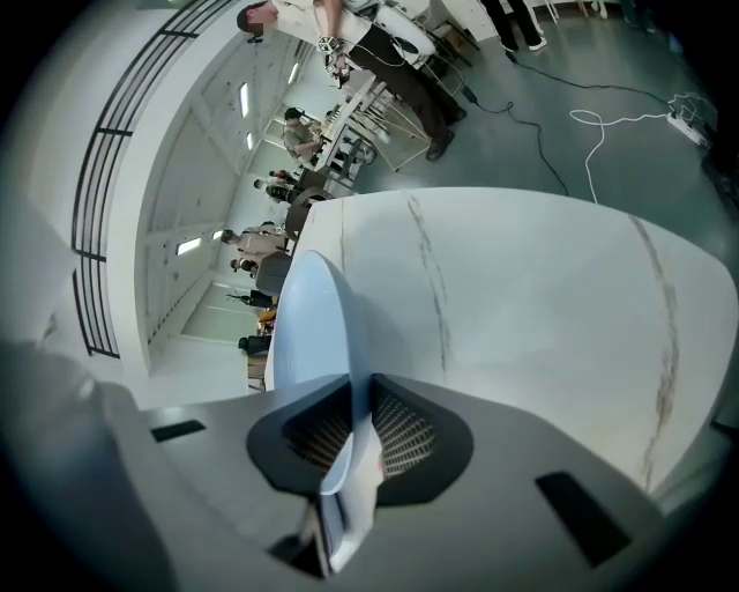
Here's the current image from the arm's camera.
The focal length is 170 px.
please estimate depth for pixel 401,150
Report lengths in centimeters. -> Roughly 141.6 cm from the viewpoint.
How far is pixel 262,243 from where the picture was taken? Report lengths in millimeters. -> Its depth is about 2215 mm.
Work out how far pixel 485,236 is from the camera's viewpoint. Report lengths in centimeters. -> Its depth is about 10.6 cm.
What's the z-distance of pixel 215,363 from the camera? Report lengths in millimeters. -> 2455 mm from the camera.
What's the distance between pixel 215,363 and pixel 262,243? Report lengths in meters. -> Around 2.402 m, point to point.
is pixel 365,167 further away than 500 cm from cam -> no
